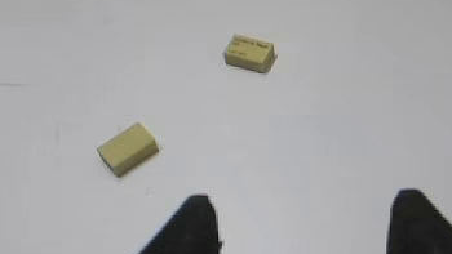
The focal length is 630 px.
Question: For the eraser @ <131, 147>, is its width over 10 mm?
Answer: Yes

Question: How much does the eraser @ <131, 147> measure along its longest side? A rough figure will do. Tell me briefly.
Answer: The overall length of the eraser @ <131, 147> works out to 32 mm.

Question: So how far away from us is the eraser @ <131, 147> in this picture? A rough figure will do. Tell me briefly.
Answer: The eraser @ <131, 147> has a depth from the camera of 395 mm.

